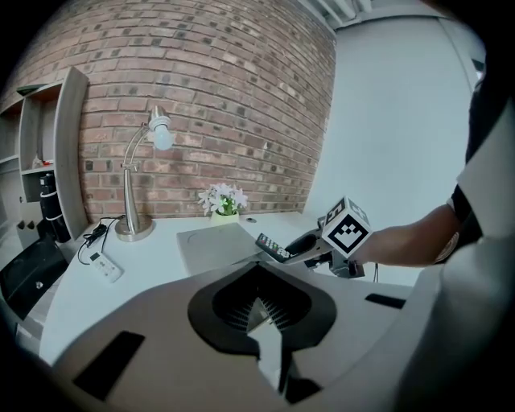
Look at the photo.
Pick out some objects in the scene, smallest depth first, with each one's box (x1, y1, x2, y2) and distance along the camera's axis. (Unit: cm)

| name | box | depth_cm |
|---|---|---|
| gray laptop | [177, 223, 262, 276] | 34.2 |
| white flower pot | [210, 212, 239, 226] | 48.3 |

